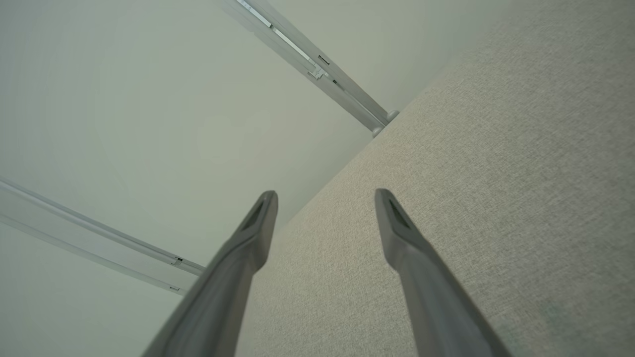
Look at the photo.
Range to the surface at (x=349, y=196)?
The camera is 0.384 m from the surface at (x=349, y=196).
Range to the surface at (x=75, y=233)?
The camera is 0.921 m from the surface at (x=75, y=233).
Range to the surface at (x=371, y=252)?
The camera is 0.272 m from the surface at (x=371, y=252).
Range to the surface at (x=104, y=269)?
The camera is 0.890 m from the surface at (x=104, y=269).
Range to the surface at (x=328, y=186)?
The camera is 0.510 m from the surface at (x=328, y=186).
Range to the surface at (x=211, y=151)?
The camera is 0.808 m from the surface at (x=211, y=151).
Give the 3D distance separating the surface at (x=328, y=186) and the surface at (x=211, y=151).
About 0.489 m apart.
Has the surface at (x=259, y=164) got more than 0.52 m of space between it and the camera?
Yes
